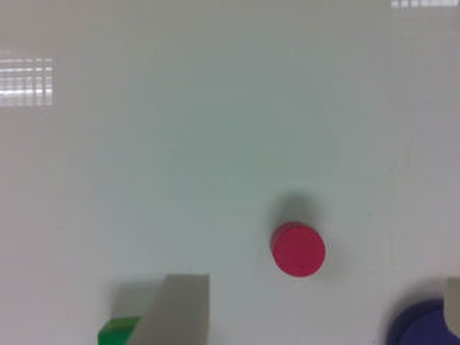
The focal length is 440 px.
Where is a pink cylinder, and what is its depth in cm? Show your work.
Pixel: (298, 250)
Edge pixels: (285, 222), (310, 274)
Size in pixels = √((310 − 285)² + (274 − 222)²) = 58 px
Actual size ≈ 3.9 cm
Distance = focal length × actual size / size in pixels = 440 × 3.9 / 58 = 29.6 cm
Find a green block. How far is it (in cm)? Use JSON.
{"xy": [118, 331], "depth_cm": 29.8}
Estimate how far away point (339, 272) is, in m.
0.319
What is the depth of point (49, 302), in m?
0.324
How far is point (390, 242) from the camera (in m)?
0.317
